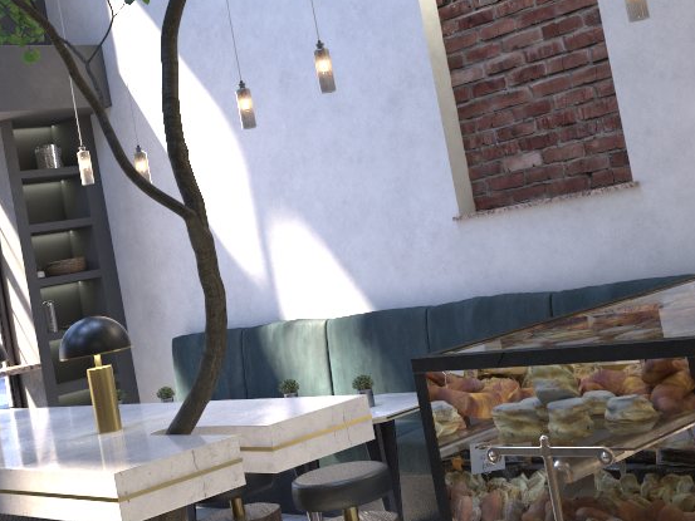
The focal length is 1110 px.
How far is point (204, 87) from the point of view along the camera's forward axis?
7.89 metres

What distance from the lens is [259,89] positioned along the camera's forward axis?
293 inches

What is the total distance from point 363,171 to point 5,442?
3177 mm

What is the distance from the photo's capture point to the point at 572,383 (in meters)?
1.99

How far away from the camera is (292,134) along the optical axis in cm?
728

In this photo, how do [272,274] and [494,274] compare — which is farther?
[272,274]

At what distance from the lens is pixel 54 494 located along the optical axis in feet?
11.0

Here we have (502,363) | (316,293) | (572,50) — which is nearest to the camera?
(502,363)

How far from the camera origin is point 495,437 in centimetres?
214

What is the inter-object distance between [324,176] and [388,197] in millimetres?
574

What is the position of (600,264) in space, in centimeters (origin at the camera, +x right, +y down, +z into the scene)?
(129, 2, 571)

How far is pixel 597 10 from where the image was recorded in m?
5.67

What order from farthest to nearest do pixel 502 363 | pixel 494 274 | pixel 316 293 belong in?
pixel 316 293 > pixel 494 274 > pixel 502 363

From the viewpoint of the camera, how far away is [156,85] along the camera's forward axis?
27.3ft

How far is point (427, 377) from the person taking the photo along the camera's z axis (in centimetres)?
225

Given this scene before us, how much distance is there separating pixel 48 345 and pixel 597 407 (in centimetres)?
716

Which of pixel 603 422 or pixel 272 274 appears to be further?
pixel 272 274

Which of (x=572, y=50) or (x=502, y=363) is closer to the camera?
(x=502, y=363)

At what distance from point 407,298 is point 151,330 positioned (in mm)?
2842

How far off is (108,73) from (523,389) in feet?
23.8

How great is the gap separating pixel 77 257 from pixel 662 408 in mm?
7838

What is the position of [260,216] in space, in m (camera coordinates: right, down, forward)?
(-0.60, -0.30, 7.63)

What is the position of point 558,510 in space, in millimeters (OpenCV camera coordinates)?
(383, 453, 2059)
